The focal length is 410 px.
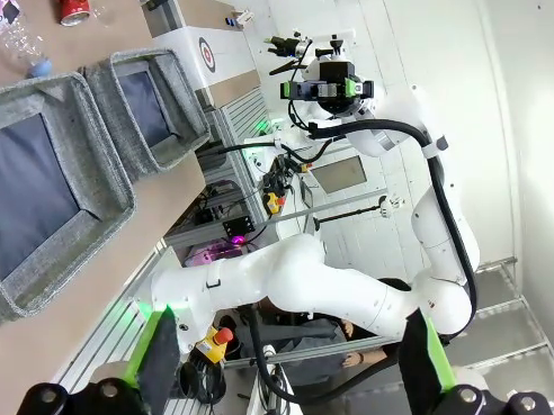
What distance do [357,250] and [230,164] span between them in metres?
2.10

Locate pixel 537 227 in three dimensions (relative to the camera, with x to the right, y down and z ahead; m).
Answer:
(2.227, 0.158, 3.002)

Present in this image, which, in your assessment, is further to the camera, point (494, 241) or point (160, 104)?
point (494, 241)

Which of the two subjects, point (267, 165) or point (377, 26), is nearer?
point (267, 165)

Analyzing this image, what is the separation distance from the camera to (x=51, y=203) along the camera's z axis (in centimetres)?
49.4

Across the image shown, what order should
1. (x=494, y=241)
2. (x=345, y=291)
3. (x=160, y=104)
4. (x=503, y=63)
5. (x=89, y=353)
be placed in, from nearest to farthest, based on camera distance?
(x=89, y=353)
(x=345, y=291)
(x=160, y=104)
(x=503, y=63)
(x=494, y=241)

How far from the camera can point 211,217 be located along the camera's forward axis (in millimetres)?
2481

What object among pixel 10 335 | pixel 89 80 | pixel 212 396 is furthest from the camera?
pixel 212 396

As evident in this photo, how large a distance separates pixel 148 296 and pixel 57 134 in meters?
0.48

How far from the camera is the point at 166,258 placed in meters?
1.01

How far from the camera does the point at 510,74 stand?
283.5cm

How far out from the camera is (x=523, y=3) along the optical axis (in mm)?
2297

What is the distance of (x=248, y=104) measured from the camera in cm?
231.6

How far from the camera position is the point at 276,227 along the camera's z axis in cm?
219.8

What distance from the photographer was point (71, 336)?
47.1cm

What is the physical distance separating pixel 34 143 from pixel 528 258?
3.86 metres

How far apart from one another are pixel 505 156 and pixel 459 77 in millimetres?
847

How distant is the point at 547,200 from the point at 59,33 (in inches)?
131.28

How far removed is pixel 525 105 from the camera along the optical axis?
2752 mm

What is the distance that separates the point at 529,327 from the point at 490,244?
3.034ft

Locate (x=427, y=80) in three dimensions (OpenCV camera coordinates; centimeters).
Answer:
(122.2, -103.9, 307.3)

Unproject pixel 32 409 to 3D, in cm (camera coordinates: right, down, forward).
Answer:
(-6.2, 5.1, 8.1)

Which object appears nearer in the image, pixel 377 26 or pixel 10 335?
pixel 10 335
